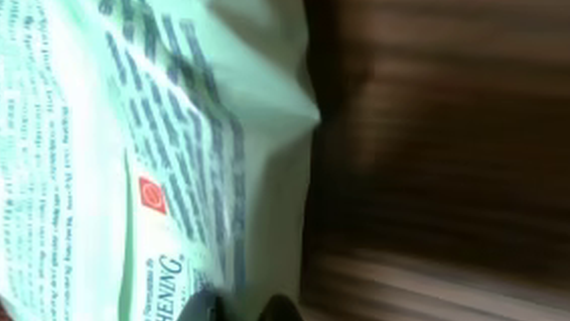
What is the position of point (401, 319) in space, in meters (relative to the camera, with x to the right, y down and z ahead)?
(0.018, 0.025, 0.109)

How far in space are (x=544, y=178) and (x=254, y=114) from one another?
1.53 inches

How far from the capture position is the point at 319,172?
0.345 feet

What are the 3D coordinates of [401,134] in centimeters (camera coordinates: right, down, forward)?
(1.7, -0.4, 9.5)

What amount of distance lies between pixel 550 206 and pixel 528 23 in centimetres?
2.5

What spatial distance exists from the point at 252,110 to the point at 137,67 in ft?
0.06

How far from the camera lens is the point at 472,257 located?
0.322ft

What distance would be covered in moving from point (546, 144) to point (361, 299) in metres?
0.04

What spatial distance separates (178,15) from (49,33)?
3.4 cm

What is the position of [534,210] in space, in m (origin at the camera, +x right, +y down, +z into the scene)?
(0.033, 0.006, 0.091)

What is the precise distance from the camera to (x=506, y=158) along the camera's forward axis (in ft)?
0.29

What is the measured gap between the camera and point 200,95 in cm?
8.9

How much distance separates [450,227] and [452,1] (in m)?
0.03

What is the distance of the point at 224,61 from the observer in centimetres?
8.7

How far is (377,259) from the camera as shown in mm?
106

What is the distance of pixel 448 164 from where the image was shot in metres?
0.09

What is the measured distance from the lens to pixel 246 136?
0.295 feet

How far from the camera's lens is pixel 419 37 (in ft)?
0.29
